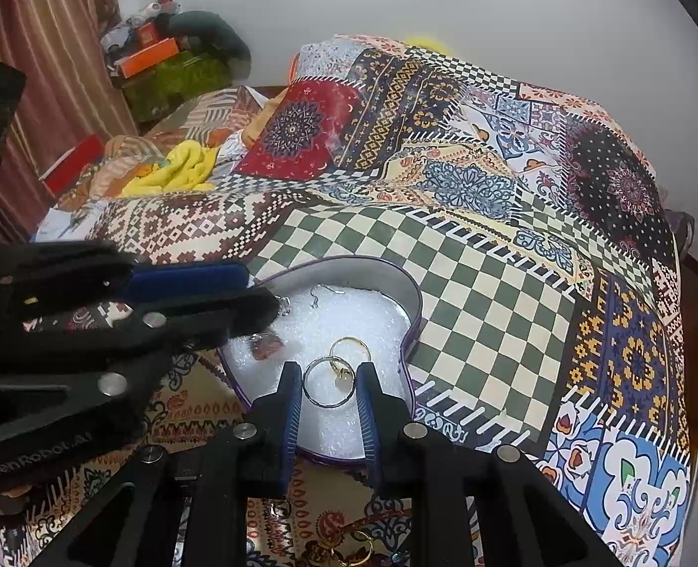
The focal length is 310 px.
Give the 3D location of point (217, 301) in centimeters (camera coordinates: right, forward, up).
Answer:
(-4.4, 9.6, -0.6)

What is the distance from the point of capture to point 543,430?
12.5 centimetres

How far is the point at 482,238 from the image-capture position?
194 mm

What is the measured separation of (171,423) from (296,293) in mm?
99

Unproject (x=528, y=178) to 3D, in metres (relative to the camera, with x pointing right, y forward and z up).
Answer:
(0.255, 0.363, 0.150)

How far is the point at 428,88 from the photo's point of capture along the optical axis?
16.51 inches

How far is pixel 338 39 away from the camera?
46.6 cm

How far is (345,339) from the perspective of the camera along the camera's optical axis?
5.59 inches

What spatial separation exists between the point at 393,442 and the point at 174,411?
12.7 cm

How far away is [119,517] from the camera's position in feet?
0.126

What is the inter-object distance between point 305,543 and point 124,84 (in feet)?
6.030

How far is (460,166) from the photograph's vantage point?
321mm

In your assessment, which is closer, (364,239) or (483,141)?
(364,239)

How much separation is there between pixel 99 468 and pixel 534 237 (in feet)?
1.063

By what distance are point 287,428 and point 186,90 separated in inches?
63.37

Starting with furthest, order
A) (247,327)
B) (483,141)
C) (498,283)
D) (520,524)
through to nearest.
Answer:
(483,141)
(498,283)
(247,327)
(520,524)

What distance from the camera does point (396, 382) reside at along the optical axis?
0.426 ft

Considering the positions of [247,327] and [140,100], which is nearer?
[247,327]

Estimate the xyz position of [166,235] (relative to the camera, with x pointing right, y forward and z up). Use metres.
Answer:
(-0.146, 0.216, 0.041)

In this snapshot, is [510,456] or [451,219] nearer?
[510,456]

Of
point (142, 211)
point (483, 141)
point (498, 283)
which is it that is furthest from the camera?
point (483, 141)

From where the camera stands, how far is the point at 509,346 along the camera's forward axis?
155 mm

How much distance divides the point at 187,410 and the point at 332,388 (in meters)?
0.080
